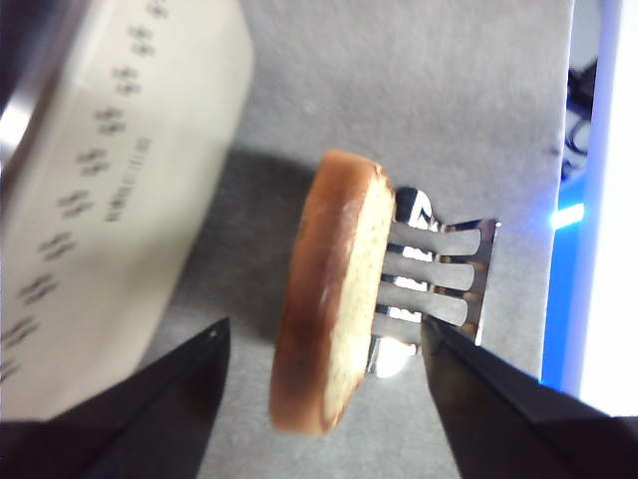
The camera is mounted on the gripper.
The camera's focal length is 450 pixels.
1. Against the bread, is the blue light positioned right or left in this shot?
right
2. Would the gripper fingertips undershoot the bread given a forward move of 2 cm?
yes
3. With the camera as the reference point, is the bread farther or closer than the blue light?
closer
